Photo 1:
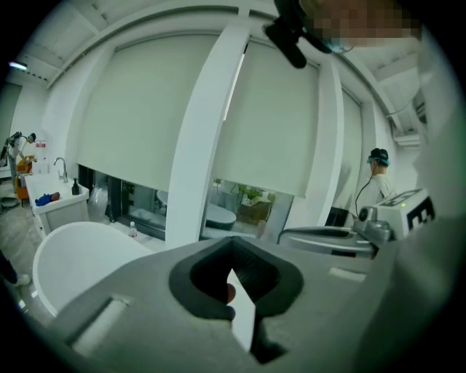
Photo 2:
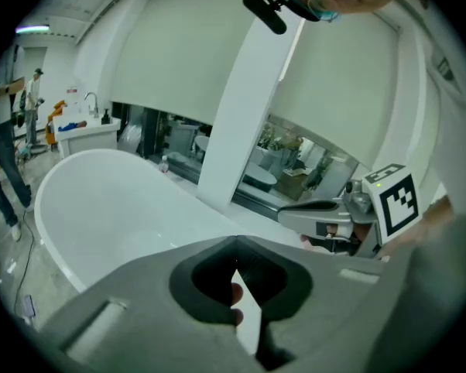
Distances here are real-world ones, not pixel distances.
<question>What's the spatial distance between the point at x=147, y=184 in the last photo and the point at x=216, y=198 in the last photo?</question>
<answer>449 millimeters</answer>
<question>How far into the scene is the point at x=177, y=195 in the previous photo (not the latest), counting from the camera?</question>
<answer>597 millimeters</answer>
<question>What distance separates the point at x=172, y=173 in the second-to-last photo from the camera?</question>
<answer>580 millimeters</answer>
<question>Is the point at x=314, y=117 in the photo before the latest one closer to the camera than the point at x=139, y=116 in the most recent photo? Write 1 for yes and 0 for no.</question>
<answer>1</answer>
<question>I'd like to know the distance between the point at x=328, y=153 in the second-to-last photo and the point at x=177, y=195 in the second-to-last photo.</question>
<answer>1086 millimeters</answer>
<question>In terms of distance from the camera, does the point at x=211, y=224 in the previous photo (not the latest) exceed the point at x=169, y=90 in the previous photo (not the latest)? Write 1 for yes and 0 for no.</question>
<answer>1</answer>
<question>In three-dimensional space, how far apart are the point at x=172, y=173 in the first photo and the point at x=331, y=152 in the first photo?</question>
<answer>1083 millimeters</answer>
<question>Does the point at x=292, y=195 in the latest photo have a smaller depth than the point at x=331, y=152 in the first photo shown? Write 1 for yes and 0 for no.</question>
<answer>0</answer>
